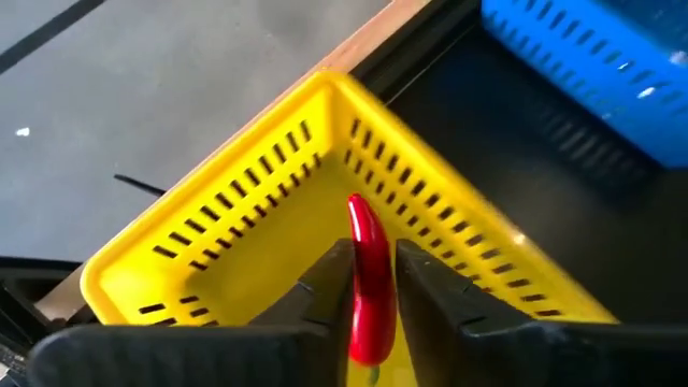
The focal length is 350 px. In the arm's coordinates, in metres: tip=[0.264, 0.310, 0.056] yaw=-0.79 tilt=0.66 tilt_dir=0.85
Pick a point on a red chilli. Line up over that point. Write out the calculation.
Red chilli: pixel (369, 273)
Going straight down, the gripper lands at: (378, 257)
Gap right in the image: about -0.003 m
Gap up in the image: about -0.006 m
Image right, in the arm's axes = (cos(yaw), sin(yaw)) = (cos(-0.79), sin(-0.79)) = (0.704, -0.710)
Image up, in the arm's axes = (-sin(yaw), cos(yaw)) = (0.710, 0.704)
Move = gap right * image right + gap up * image up = -0.003 * (0.704, -0.710) + (-0.006) * (0.710, 0.704) = (-0.006, -0.002) m
Goal = tip + move = (0.264, 0.310) + (-0.006, -0.002) = (0.258, 0.308) m
Length of the move = sqrt((-0.006)^2 + (-0.002)^2) = 0.006 m
Already lined up (within 0.02 m)? 0.006 < 0.02, so yes
